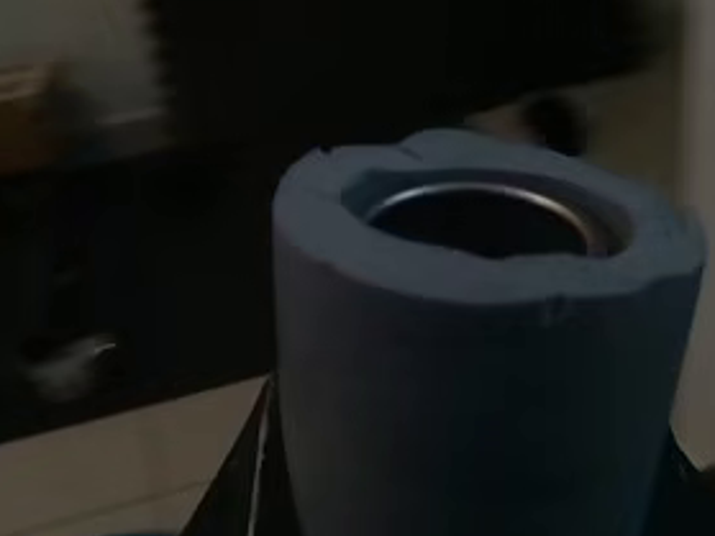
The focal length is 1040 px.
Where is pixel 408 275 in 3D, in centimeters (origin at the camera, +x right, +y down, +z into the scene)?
(0.3, 0.0, 5.8)

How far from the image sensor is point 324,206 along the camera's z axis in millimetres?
64

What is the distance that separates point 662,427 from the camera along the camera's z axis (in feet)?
0.213

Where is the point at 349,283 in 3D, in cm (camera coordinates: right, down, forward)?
(0.0, 0.1, 5.8)

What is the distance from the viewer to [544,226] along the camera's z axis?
7.5 cm

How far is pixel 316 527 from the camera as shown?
0.066 m

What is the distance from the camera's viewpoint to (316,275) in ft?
0.195

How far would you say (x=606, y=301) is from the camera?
57mm

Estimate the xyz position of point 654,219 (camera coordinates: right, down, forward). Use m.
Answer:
(0.020, -0.003, 0.069)

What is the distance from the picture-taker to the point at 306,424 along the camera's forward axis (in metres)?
0.063

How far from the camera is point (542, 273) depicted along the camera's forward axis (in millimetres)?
58

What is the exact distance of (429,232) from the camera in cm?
7.6
